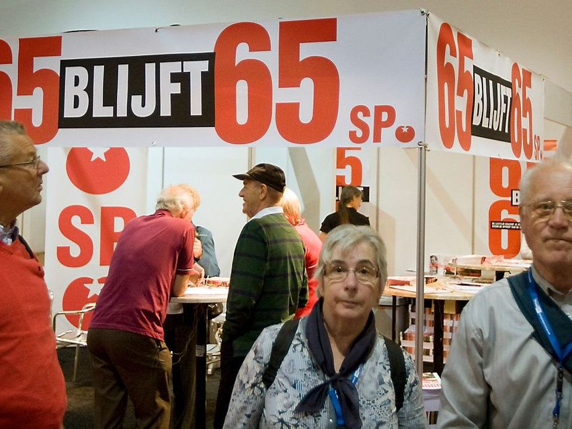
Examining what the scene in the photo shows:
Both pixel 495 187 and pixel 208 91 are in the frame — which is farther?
pixel 495 187

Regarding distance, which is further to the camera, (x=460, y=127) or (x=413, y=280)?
(x=413, y=280)

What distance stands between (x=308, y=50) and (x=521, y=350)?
200cm

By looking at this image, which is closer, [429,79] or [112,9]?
[429,79]

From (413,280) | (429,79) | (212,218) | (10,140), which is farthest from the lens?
(212,218)

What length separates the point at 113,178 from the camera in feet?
20.6

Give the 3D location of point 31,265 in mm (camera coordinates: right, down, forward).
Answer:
(-754, 150, 1934)

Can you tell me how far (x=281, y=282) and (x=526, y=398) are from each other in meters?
1.69

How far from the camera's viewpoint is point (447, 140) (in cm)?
332

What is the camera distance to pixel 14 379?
176 cm

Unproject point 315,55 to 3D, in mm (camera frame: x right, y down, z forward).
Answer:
(143, -773, 3214)

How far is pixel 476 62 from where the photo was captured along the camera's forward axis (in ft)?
11.9

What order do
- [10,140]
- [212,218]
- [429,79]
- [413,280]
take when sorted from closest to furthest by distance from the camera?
[10,140] < [429,79] < [413,280] < [212,218]

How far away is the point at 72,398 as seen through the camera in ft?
17.1

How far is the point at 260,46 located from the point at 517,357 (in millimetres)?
2143

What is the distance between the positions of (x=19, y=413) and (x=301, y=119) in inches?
77.5

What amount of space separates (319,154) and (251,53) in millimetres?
3734

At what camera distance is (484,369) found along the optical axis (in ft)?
5.61

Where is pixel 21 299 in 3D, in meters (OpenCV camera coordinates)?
(-0.73, 0.24, 1.81)

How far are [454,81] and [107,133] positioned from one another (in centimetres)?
184

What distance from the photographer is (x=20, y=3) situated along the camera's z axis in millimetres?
8174

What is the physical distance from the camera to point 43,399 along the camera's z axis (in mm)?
1833

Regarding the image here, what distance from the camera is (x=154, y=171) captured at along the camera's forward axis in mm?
7040
